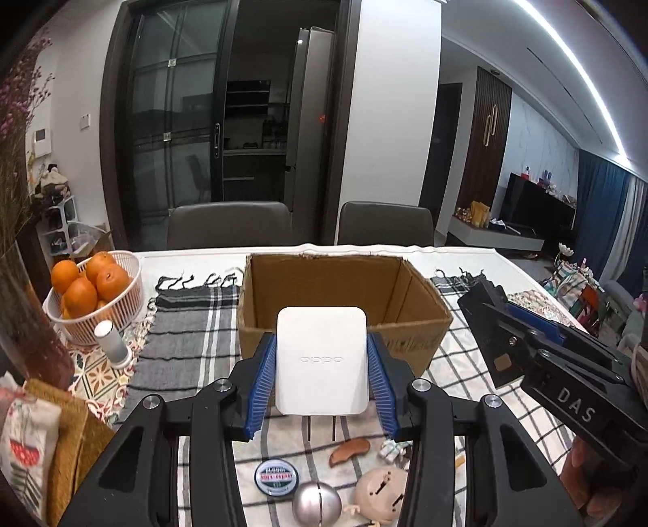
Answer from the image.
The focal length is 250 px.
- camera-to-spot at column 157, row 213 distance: 54.6 inches
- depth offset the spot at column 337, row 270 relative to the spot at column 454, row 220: -88.1 inches
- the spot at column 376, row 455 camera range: 9.7 inches
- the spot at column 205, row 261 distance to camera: 23.3 inches
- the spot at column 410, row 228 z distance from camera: 32.7 inches
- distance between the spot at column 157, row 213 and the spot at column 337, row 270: 62.4 inches
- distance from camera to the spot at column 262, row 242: 27.2 inches
